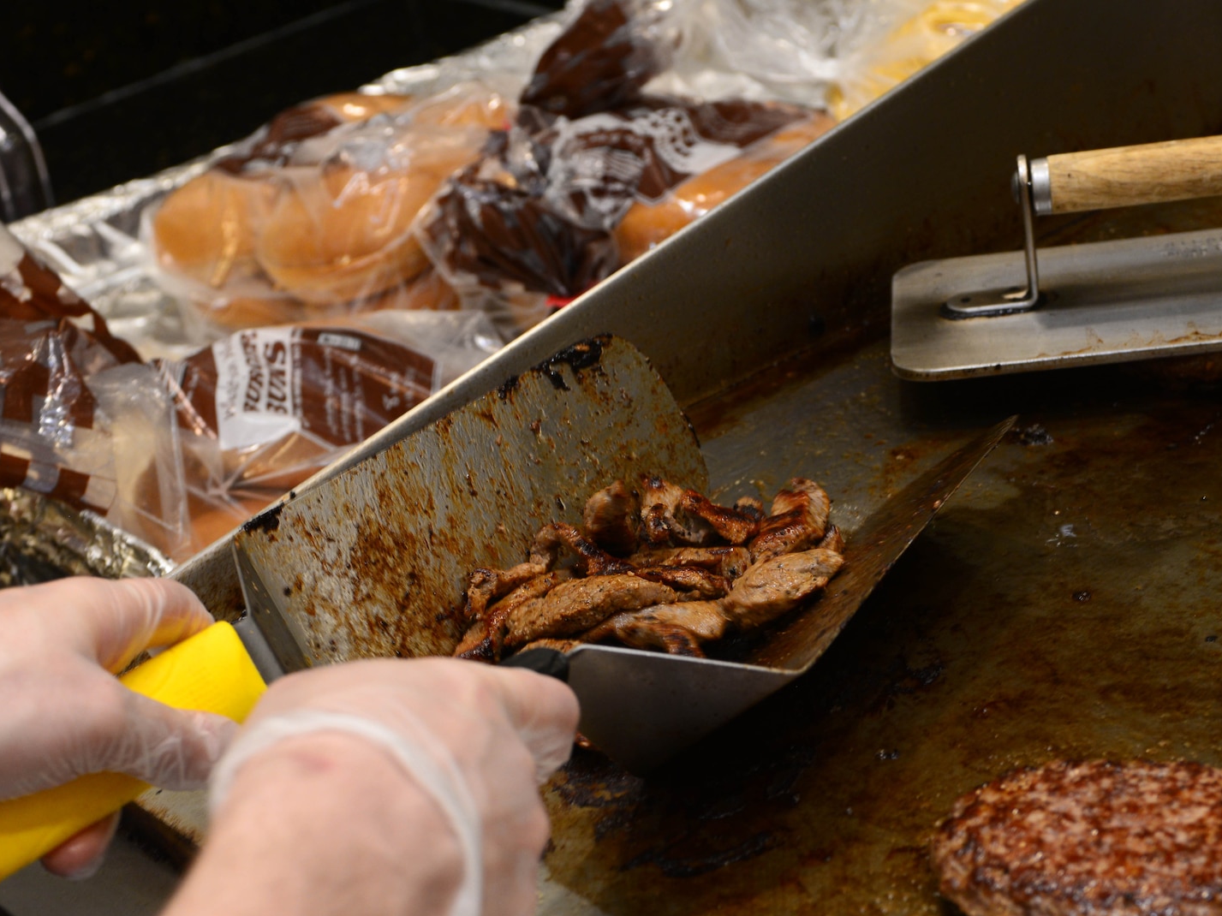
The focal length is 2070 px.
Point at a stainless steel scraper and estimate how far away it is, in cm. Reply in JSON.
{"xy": [495, 508], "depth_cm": 75.0}
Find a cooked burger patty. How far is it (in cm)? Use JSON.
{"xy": [1118, 858], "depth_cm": 60.8}
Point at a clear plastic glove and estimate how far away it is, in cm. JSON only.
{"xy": [10, 705], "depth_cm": 60.5}
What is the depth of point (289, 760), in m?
0.54
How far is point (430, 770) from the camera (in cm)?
54.3
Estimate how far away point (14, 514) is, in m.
0.81
